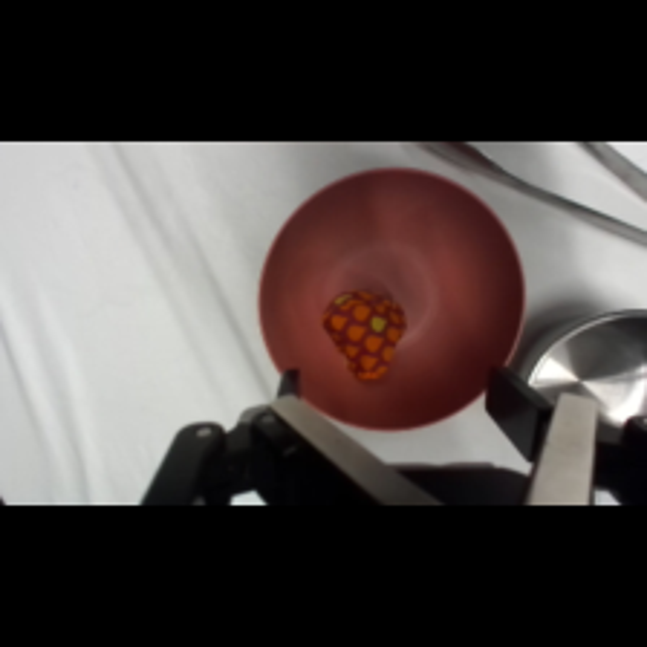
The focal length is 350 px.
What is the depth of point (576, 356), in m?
0.278
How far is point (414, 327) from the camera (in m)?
0.287
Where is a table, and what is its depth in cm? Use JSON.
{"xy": [131, 290], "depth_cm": 30.8}
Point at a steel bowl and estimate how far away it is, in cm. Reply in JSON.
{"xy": [593, 368], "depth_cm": 27.8}
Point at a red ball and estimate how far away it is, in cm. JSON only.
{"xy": [365, 333], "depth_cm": 27.7}
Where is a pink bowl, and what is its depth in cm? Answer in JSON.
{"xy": [391, 296], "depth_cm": 28.5}
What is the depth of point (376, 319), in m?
0.276
